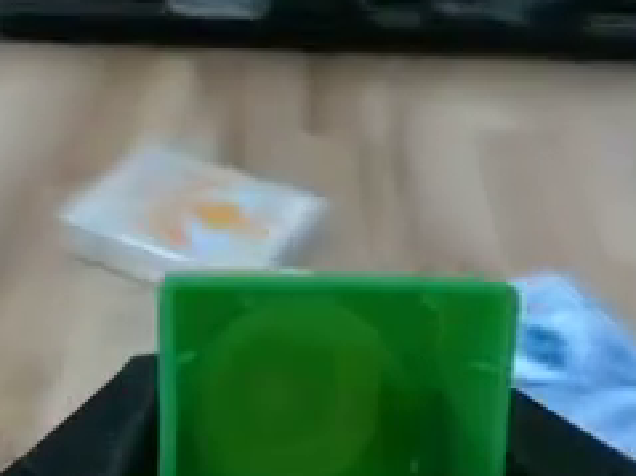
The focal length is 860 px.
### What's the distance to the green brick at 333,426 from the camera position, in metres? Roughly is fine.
About 0.08m

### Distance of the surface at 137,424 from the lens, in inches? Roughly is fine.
About 3in

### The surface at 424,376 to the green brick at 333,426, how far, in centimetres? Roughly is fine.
About 1cm

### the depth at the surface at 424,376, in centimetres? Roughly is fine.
About 8cm

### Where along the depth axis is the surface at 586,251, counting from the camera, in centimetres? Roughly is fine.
About 39cm

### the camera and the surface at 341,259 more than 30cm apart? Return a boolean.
True

